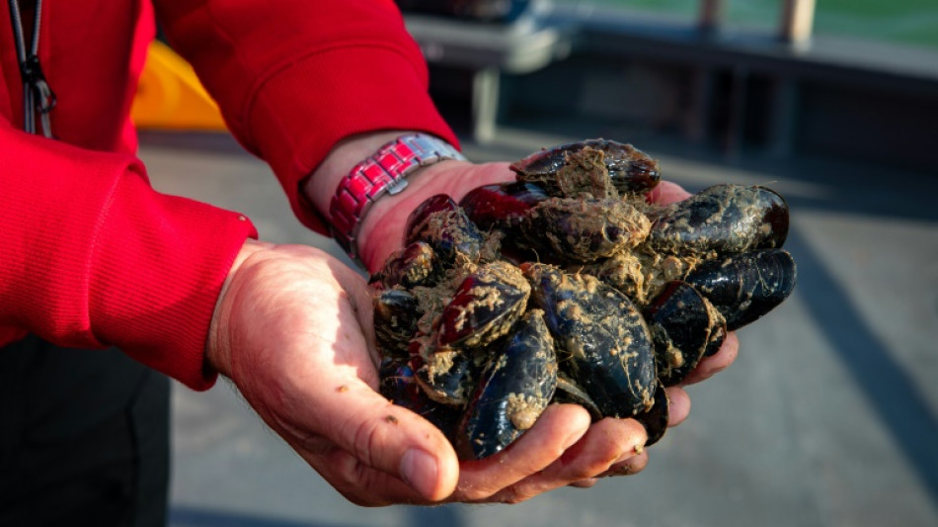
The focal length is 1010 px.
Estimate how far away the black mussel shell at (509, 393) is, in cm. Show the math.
Edge pixels: (547, 328), (467, 457)
Real size ≈ 5.3 cm
Apparent size = √((547 - 467)² + (457 - 328)²) = 152 px
Depth = focal length · real size / apparent size = 1010 · 5.3 / 152 = 35.2 cm
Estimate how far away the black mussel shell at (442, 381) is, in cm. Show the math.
Edge pixels: (414, 376), (478, 376)
Real size ≈ 2.3 cm
Apparent size = 478 - 414 = 64 px
Depth = focal length · real size / apparent size = 1010 · 2.3 / 64 = 36.3 cm
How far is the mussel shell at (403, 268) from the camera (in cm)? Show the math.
Edge pixels: (372, 286), (433, 249)
Real size ≈ 2.8 cm
Apparent size = √((433 - 372)² + (286 - 249)²) = 71 px
Depth = focal length · real size / apparent size = 1010 · 2.8 / 71 = 39.8 cm
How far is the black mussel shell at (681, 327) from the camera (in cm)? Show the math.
Edge pixels: (657, 373), (724, 318)
Real size ≈ 3.3 cm
Apparent size = √((724 - 657)² + (373 - 318)²) = 87 px
Depth = focal length · real size / apparent size = 1010 · 3.3 / 87 = 38.3 cm
